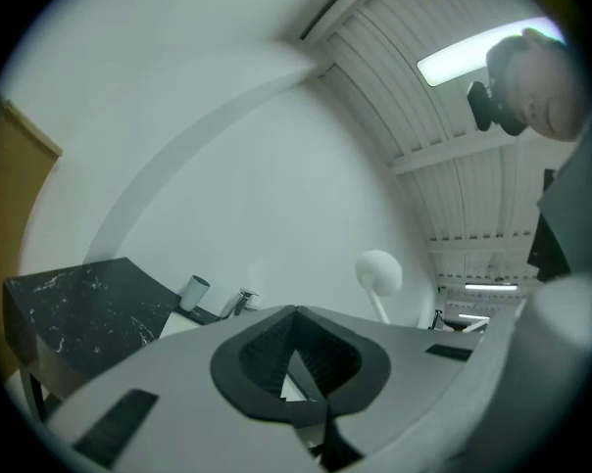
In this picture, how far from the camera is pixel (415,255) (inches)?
around 70.2in

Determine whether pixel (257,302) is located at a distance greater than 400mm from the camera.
yes

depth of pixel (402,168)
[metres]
around 1.508m

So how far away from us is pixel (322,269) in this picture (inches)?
around 36.5in

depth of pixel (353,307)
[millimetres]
around 1077mm

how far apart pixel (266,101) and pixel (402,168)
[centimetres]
around 170.2cm

